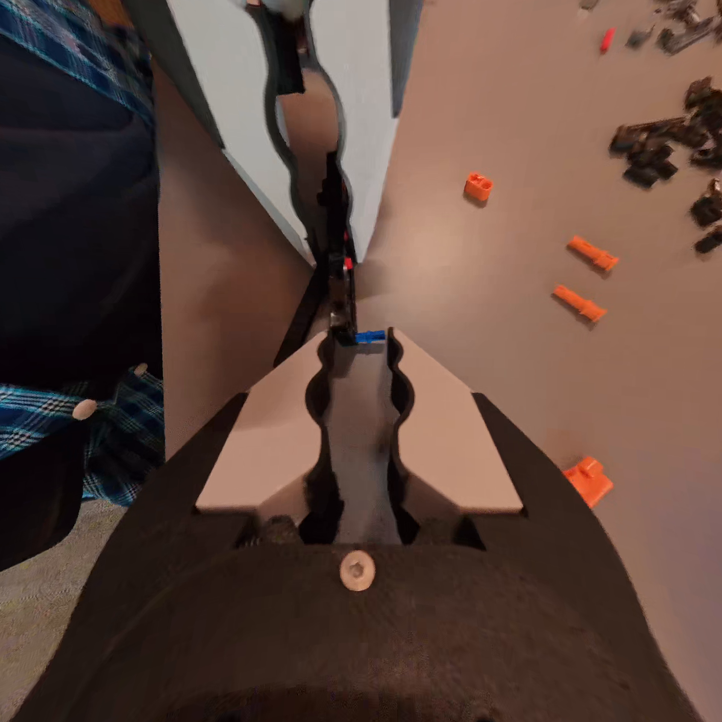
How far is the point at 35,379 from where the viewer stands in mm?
154

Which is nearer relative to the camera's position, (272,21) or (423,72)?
(272,21)

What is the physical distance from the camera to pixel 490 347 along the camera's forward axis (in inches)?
6.03

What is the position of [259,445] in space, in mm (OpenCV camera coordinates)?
(-25, 21, 76)

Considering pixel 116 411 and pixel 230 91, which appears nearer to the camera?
pixel 230 91

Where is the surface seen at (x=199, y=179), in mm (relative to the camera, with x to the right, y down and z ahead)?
(-103, -115, 192)

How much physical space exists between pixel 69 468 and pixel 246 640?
179 mm

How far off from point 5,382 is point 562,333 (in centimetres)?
26.7

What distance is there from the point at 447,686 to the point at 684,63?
33.1 centimetres

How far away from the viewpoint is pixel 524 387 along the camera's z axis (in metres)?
0.147

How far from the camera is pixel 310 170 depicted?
0.189 meters

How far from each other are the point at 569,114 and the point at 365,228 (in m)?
0.157

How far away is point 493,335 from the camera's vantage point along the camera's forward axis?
0.154 metres

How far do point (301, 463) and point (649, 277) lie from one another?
195 mm

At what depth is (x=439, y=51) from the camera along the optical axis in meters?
0.205

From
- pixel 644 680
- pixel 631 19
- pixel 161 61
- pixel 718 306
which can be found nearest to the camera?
pixel 644 680

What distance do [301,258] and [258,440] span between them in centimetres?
12.5

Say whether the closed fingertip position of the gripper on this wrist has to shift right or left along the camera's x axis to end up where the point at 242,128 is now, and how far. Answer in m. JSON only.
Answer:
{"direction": "left", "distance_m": 0.045}

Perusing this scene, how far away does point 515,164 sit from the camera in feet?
0.588

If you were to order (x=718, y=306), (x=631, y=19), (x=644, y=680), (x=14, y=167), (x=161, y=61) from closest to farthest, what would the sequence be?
1. (x=644, y=680)
2. (x=161, y=61)
3. (x=14, y=167)
4. (x=718, y=306)
5. (x=631, y=19)

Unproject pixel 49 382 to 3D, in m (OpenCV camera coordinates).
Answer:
(-0.167, 0.012, 0.163)

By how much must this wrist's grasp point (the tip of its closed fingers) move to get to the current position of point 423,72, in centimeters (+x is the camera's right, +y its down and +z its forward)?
(4.1, -17.7, 4.9)

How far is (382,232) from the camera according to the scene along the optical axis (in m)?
0.174

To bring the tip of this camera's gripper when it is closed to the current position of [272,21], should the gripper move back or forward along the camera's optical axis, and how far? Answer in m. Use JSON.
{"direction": "back", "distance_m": 0.035}

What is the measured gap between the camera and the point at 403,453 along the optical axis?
0.244 ft

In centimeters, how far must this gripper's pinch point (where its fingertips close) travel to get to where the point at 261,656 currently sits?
12.5

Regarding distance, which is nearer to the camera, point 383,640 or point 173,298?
point 383,640
